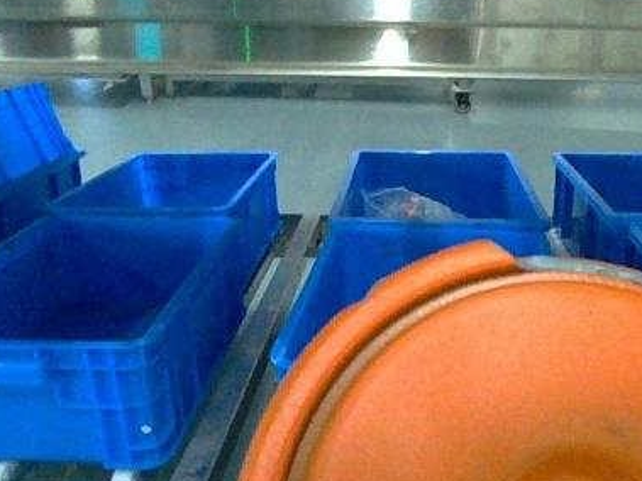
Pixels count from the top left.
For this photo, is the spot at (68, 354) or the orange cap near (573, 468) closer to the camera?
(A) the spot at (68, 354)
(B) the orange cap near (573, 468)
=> B
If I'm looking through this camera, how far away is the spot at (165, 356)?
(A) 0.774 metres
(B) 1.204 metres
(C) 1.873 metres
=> A
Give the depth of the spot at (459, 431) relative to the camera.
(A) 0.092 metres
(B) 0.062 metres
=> A
